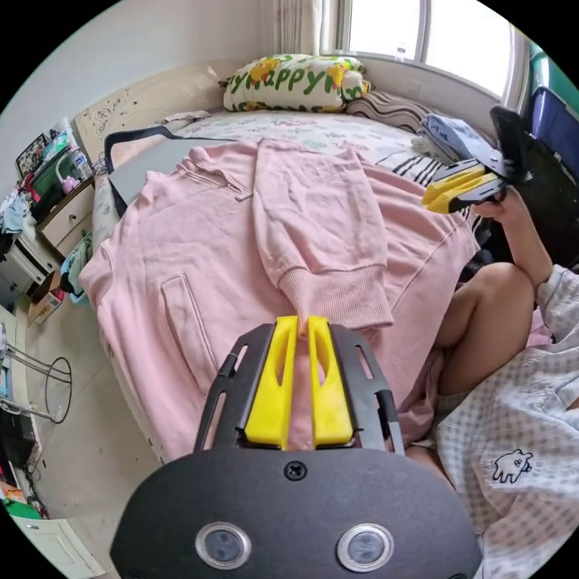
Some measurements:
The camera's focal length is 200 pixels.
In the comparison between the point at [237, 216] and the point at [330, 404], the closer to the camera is the point at [330, 404].
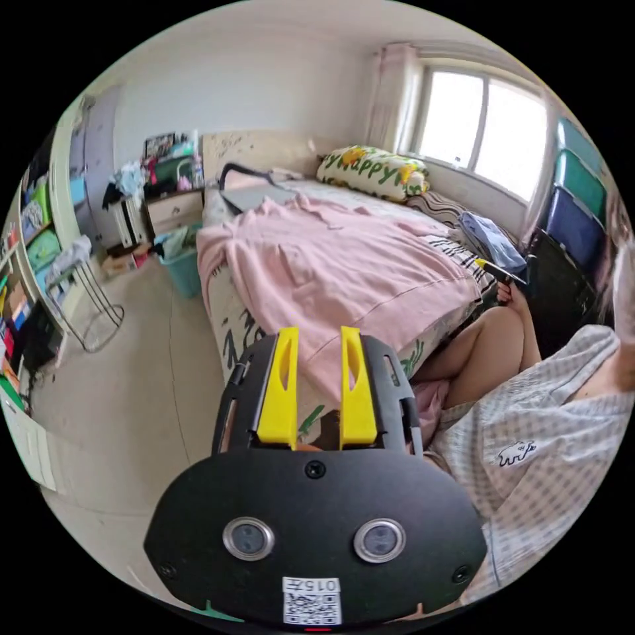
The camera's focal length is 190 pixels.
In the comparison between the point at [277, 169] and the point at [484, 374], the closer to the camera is the point at [484, 374].
